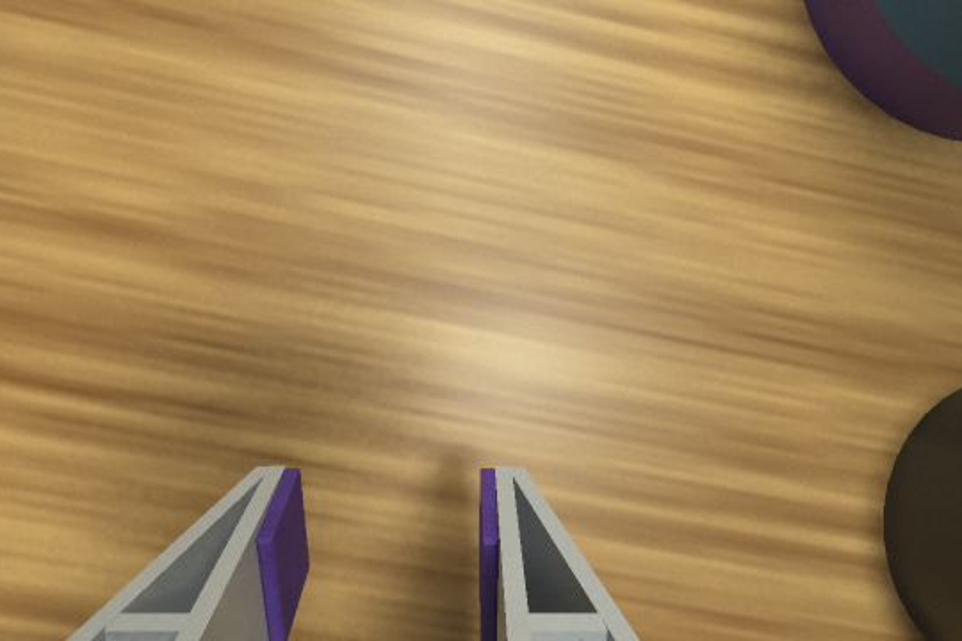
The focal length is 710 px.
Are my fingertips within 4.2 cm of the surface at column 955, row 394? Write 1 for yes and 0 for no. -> 0
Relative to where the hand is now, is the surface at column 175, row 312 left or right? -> left
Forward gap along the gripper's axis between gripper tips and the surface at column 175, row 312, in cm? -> 3.1 cm
